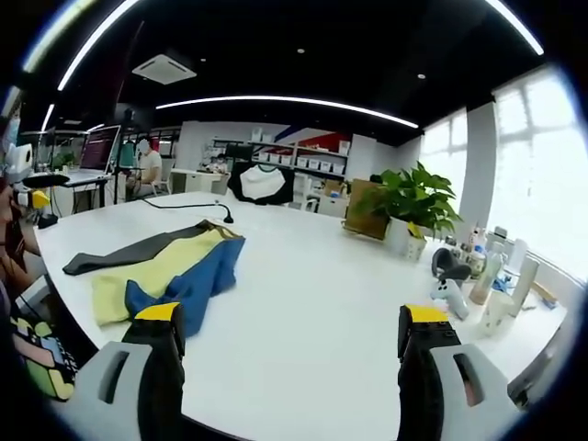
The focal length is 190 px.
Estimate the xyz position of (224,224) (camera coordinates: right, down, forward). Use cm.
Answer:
(-23.8, 1.6, 65.6)

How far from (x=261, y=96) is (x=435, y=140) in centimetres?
364.1

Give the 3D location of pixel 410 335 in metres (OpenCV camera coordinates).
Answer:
(0.058, 0.057, 0.069)

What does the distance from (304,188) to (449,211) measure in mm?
2110

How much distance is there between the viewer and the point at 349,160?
4.875 metres

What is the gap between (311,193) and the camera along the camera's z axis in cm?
321.3

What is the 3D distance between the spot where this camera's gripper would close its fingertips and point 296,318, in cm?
16.6

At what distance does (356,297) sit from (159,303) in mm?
342

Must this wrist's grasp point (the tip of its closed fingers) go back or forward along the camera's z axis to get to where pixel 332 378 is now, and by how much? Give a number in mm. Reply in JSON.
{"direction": "forward", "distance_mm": 34}

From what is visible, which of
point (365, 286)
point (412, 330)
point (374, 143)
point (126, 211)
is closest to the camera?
point (412, 330)

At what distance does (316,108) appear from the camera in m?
4.403

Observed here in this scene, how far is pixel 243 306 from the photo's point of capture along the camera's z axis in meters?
0.270

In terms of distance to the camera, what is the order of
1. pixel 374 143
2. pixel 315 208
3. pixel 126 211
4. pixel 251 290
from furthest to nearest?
1. pixel 374 143
2. pixel 315 208
3. pixel 126 211
4. pixel 251 290

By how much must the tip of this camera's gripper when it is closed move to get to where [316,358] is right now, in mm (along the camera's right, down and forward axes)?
(18, 114, 63)

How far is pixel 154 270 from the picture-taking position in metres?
0.255

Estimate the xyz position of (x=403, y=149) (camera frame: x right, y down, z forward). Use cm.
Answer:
(294.3, -186.4, 425.8)

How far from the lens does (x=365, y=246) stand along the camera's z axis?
0.688 metres

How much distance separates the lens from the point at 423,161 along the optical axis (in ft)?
10.597

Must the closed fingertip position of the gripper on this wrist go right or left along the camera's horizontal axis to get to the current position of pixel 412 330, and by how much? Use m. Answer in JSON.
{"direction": "right", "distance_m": 0.048}

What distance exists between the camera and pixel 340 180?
490.2 cm

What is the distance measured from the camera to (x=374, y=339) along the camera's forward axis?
229 millimetres

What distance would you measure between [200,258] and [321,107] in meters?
4.976

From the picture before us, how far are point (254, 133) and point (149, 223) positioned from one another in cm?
535.0

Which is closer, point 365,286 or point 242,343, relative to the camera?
point 242,343

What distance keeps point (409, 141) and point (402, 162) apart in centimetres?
59.8

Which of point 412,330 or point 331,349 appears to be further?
point 331,349

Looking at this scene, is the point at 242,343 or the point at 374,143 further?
the point at 374,143
